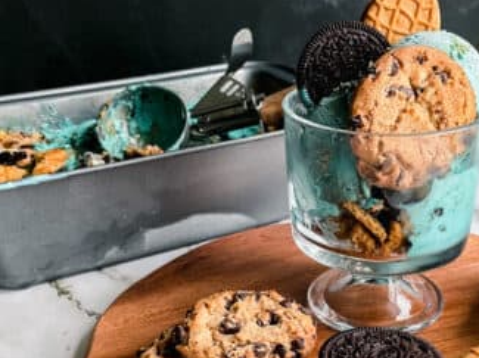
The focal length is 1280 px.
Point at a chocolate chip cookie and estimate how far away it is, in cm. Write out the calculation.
Pixel: (408, 114)
Endpoints: (379, 186), (438, 49)
Apparent size = √((438 - 379)² + (186 - 49)²) = 149 px
Actual size ≈ 5.6 cm
Distance from the camera = focal length · actual size / apparent size = 1280 · 5.6 / 149 = 48.1 cm
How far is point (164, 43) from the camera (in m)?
0.71
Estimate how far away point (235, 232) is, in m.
0.63
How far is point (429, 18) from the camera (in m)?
0.53
